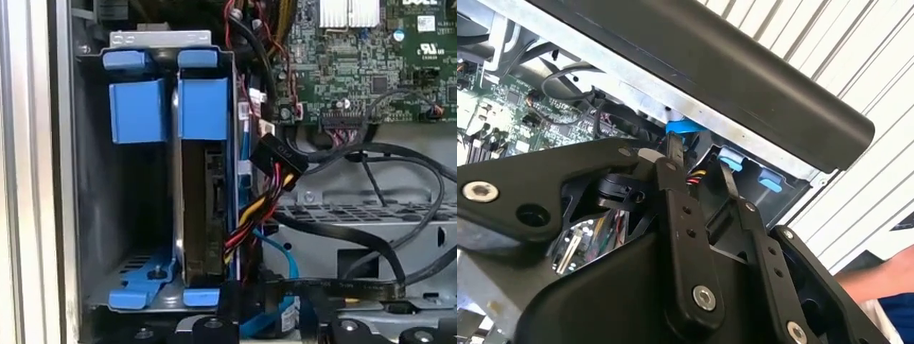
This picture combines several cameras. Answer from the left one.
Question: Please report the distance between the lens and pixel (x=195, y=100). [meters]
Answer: Approximately 0.184 m.

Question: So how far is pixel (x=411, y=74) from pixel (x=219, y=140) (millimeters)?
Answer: Approximately 200 mm.

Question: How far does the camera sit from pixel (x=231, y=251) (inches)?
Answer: Approximately 7.3 in.

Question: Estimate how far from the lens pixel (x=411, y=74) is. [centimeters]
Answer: Approximately 31.4 cm.

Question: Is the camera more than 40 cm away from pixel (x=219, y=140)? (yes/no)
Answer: No.

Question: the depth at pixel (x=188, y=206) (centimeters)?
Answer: Approximately 19.3 cm.

